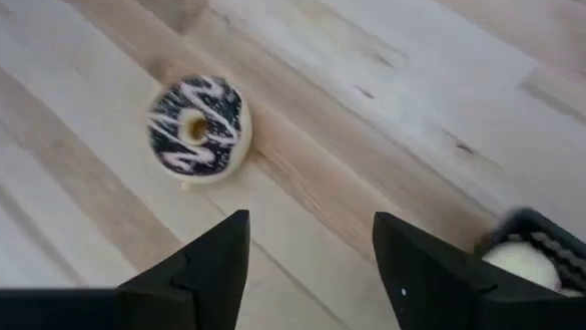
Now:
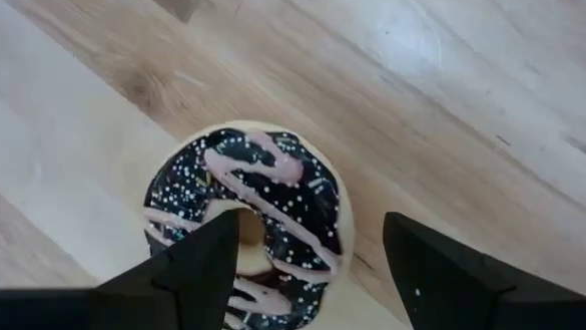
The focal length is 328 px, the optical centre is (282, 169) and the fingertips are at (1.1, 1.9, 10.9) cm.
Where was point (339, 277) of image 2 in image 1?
[239, 144]
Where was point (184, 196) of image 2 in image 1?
[169, 105]
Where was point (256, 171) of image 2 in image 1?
[203, 91]
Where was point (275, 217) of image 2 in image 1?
[210, 113]
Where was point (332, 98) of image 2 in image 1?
[249, 70]
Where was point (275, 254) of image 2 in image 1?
[209, 131]
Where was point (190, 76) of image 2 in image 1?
[184, 63]
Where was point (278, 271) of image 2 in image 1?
[210, 139]
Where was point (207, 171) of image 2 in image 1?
[182, 92]
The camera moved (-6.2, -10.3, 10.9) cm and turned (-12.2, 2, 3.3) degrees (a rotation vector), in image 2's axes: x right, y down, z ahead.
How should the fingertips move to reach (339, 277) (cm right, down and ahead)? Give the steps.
In image 1: (239, 144)
Lens distortion: small
Without the rotation = (239, 144) rotated by (12.2, -2, -3.3) degrees = (222, 74)
Shift in y = 74 − 277 = -203 px
Pixels from centre = 74 − 169 = -95 px
Depth = (focal length × move down − pixels from centre × move ahead) / shift = (328 × (-10.3) − (-95) × 10.9) / (-203) = (-3378.4 − (-1035.5)) / (-203) = -2342.9 / (-203) = 11.5 cm
Right of the camera = (x − centre x) × depth / focal length = (339 − 282) × 11.5 / 328 = 2.0 cm
Down from the camera = (y − centre y) × depth / focal length = (277 − 169) × 11.5 / 328 = 3.8 cm
From the fingertips = (right, down, depth) − fingertips = (2.0, 3.8, 11.5) − (1.1, 1.9, 10.9) = (0.9, 1.9, 0.6) cm
Would the fingertips close on that exact spot? no
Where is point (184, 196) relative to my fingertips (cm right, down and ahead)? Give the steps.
In image 1: (169, 105)
Lens distortion: small
Without the rotation = (169, 105) rotated by (12.2, -2, -3.3) degrees = (142, 34)
Shift in y = 34 − 196 = -162 px
Pixels from centre = 34 − 169 = -135 px
Depth = (focal length × move down − pixels from centre × move ahead) / shift = (328 × (-10.3) − (-135) × 10.9) / (-162) = (-3378.4 − (-1471.5)) / (-162) = -1906.9 / (-162) = 11.8 cm
Right of the camera = (x − centre x) × depth / focal length = (184 − 282) × 11.8 / 328 = -3.5 cm
Down from the camera = (y − centre y) × depth / focal length = (196 − 169) × 11.8 / 328 = 1.0 cm
From the fingertips = (right, down, depth) − fingertips = (-3.5, 1.0, 11.8) − (1.1, 1.9, 10.9) = (-4.6, -0.9, 0.9) cm
Would the fingertips close on that exact spot? maybe
